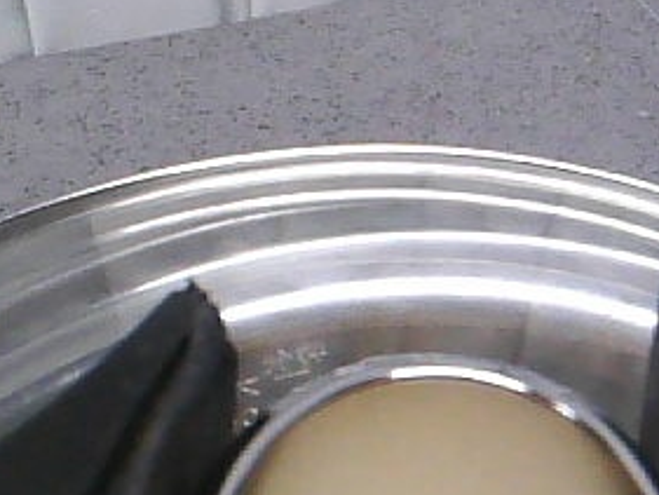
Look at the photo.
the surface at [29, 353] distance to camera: 7.2 inches
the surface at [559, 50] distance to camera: 19.8 inches
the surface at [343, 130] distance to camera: 18.3 inches
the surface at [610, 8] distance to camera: 20.9 inches
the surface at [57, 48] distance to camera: 19.9 inches
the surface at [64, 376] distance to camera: 7.3 inches
